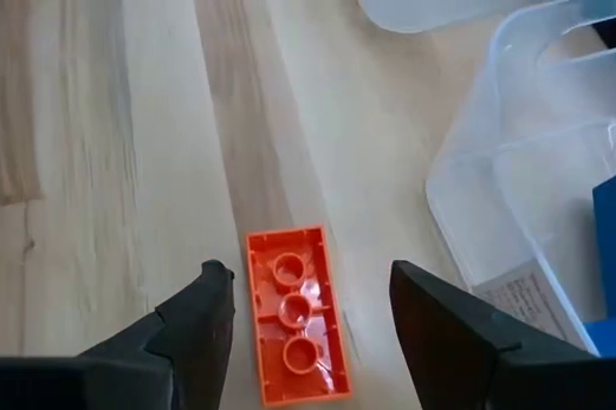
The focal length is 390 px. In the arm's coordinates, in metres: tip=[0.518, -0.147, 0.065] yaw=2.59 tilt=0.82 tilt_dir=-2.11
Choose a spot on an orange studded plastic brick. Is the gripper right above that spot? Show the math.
Orange studded plastic brick: pixel (298, 336)
Going straight down, the gripper lands at: (303, 312)
Offset right in the image ~ -0.002 m
Offset up in the image ~ -0.008 m
Image right, in the arm's axes = (cos(yaw), sin(yaw)) = (cos(2.59), sin(2.59)) = (-0.852, 0.524)
Image up, in the arm's axes = (-sin(yaw), cos(yaw)) = (-0.524, -0.852)
Move = offset right * image right + offset up * image up = -0.002 * (-0.852, 0.524) + (-0.008) * (-0.524, -0.852) = (0.006, 0.006) m
Target = tip + move = (0.518, -0.147) + (0.006, 0.006) = (0.524, -0.141) m
Length of the move = sqrt(0.006**2 + 0.006**2) = 0.008 m
Lined up (within 0.02 m)? 0.008 < 0.02, so yes
